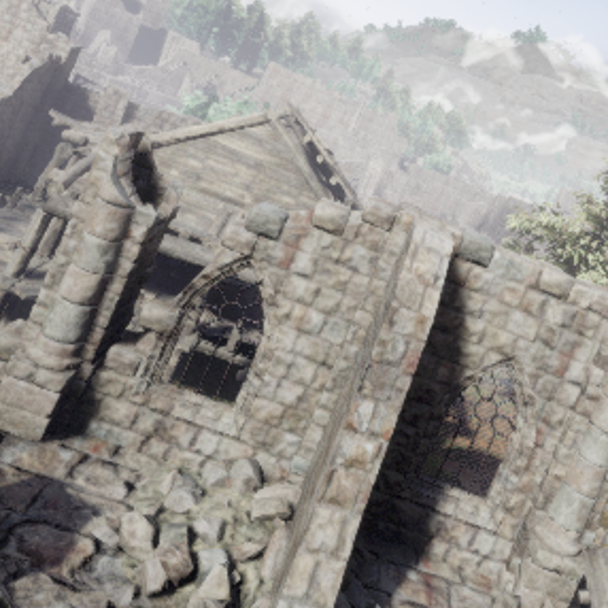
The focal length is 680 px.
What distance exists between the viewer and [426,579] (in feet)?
44.9

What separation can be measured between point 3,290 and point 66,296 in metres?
7.35

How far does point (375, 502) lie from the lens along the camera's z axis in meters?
14.2

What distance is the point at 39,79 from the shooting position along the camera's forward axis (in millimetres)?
34613

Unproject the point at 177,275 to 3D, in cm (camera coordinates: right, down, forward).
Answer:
(-358, -105, 2173)

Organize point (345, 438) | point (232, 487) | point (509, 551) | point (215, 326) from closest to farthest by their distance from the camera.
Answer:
1. point (345, 438)
2. point (232, 487)
3. point (509, 551)
4. point (215, 326)

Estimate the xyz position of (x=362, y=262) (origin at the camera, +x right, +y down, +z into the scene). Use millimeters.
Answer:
(1151, -824, 12984)

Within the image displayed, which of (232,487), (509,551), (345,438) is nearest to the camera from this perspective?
(345,438)

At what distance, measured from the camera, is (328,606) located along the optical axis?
10196 millimetres

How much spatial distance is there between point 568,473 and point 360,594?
4400mm

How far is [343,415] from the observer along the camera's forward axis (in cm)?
1125

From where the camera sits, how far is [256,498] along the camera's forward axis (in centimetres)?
1312

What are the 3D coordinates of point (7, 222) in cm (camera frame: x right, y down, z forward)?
(-890, -281, 2322)

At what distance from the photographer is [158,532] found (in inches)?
478

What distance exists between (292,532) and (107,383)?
4522mm

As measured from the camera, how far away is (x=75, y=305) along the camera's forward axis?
1314 centimetres

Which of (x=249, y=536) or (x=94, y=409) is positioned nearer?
(x=249, y=536)

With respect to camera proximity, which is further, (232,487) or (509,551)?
(509,551)

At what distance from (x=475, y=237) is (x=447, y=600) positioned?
6474mm

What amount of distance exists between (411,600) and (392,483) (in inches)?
78.0

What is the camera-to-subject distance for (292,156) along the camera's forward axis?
2102 centimetres

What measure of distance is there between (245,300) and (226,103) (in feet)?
114
